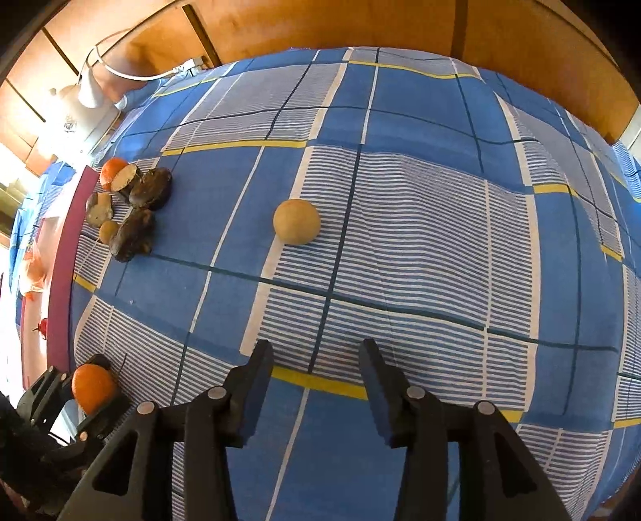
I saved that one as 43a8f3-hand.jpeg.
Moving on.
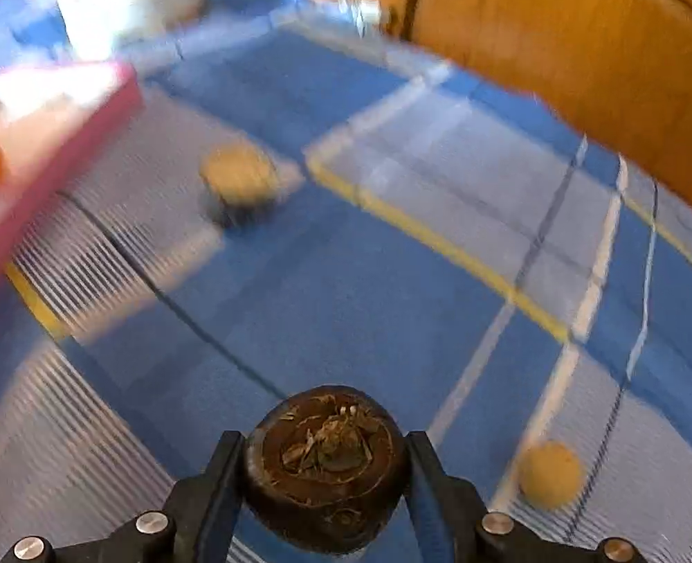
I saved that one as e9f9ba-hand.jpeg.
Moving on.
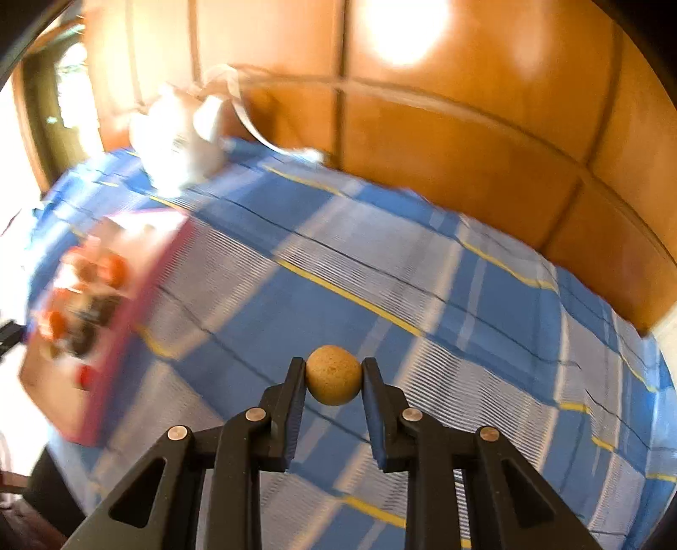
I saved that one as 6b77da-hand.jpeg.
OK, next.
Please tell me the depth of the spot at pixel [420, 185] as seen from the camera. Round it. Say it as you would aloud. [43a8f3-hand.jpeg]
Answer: fourteen centimetres
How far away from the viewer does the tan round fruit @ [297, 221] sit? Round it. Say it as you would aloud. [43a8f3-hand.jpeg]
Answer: thirteen centimetres
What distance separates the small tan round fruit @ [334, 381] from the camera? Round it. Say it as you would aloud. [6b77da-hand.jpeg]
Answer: ten centimetres
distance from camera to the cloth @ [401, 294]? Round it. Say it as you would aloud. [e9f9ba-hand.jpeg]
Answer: nineteen centimetres
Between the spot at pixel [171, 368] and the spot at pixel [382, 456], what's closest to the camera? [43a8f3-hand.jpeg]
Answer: the spot at pixel [382, 456]
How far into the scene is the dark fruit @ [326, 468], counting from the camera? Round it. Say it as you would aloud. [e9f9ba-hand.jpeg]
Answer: nine centimetres
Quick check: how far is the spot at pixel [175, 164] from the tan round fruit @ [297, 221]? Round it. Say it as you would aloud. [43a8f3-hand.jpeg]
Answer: sixteen centimetres
